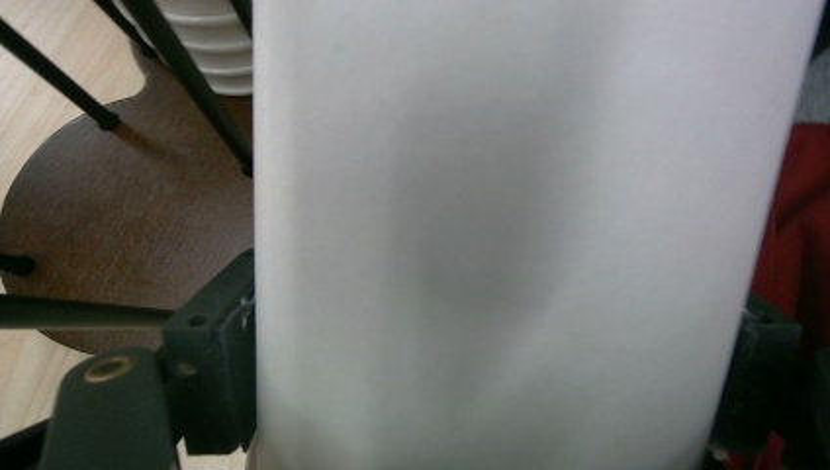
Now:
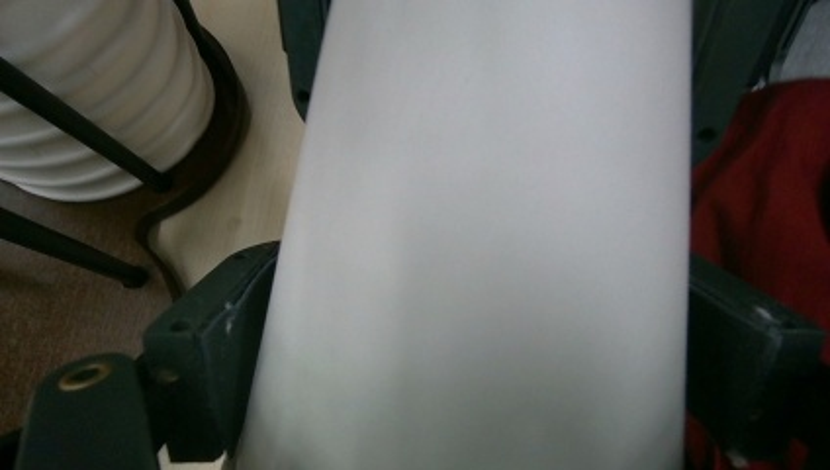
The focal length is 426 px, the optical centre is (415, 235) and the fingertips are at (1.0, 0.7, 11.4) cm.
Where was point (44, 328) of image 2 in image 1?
[175, 193]
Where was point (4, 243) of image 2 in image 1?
[156, 118]
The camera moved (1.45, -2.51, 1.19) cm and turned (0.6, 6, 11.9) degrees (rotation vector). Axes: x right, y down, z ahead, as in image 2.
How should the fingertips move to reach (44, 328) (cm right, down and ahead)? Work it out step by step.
Match in image 1: (175, 193)
Lens distortion: small
Without the rotation = (175, 193) rotated by (-0.6, -6, -11.9) degrees = (109, 253)
Parallax in y = 253 − 328 = -75 px
Pixels from centre = 253 − 235 = 18 px
Depth = (focal length × move down − pixels from centre × move ahead) ÷ parallax = (426 × (-2.51) − 18 × 1.19) ÷ (-75) = (-1069.26 − 21.42) ÷ (-75) = -1090.68 ÷ (-75) = 14.5 cm
Right of the camera ≈ -12.8 cm
Down from the camera ≈ 3.2 cm
From the fingertips = (right, down, depth) − fingertips = (-12.8, 3.2, 14.5) − (1.0, 0.7, 11.4) = (-13.8, 2.5, 3.1) cm
If I closed now, would that point be between the fingertips? no
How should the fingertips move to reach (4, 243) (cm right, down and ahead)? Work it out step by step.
Match in image 1: (156, 118)
Lens distortion: small
Without the rotation = (156, 118) rotated by (-0.6, -6, -11.9) degrees = (71, 179)
Parallax in x = 71 − 4 = 67 px
Pixels from centre = 71 − 415 = -344 px
Depth = (focal length × move right − pixels from centre × move ahead) ÷ parallax = (426 × 1.45 − (-344) × 1.19) ÷ 67 = (617.7 − (-409.36)) ÷ 67 = 1027.06 ÷ 67 = 15.3 cm
Right of the camera = (x − centre x) × depth ÷ focal length = (4 − 415) × 15.3 ÷ 426 = -14.8 cm
Down from the camera = (y − centre y) × depth ÷ focal length = (243 − 235) × 15.3 ÷ 426 = 0.3 cm
From the fingertips = (right, down, depth) − fingertips = (-14.8, 0.3, 15.3) − (1.0, 0.7, 11.4) = (-15.8, -0.4, 3.9) cm
If I closed now, would that point be between the fingertips? no
